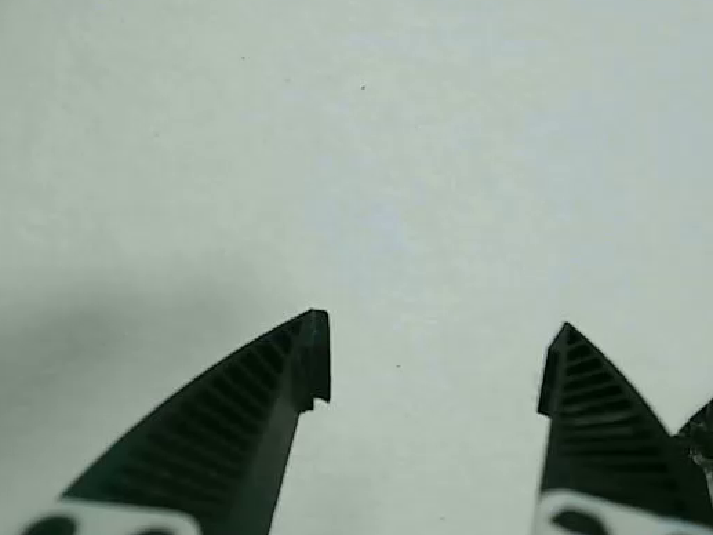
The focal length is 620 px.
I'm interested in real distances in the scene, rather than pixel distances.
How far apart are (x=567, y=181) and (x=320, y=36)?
9.8 cm

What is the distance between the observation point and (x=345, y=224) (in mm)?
185

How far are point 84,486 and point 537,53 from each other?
0.612 feet

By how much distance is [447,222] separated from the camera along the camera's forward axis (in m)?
0.197

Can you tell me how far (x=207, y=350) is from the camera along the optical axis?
6.75 inches

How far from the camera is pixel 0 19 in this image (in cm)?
15.0

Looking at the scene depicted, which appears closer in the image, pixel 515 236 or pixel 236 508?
pixel 236 508

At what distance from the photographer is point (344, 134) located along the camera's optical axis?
0.602ft

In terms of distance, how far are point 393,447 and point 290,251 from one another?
0.069m

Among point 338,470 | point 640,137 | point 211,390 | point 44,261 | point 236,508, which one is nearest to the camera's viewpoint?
point 236,508

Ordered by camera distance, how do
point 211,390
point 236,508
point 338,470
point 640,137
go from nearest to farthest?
point 236,508 < point 211,390 < point 338,470 < point 640,137

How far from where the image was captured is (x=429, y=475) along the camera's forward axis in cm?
19.8

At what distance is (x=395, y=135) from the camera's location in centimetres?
19.0

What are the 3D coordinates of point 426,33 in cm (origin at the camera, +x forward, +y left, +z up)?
(19.2, -2.2, 7.3)

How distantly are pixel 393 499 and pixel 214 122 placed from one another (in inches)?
4.89

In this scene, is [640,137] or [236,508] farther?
[640,137]

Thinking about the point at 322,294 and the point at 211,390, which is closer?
the point at 211,390

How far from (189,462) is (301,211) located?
0.100 meters

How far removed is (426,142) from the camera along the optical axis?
0.194m

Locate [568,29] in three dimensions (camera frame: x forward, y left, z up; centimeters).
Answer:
(21.2, -7.3, 8.2)

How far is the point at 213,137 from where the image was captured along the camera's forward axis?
170 mm

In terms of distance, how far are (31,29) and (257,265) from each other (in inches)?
3.21

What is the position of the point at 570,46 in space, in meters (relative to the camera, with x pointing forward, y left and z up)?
(0.212, -0.074, 0.076)
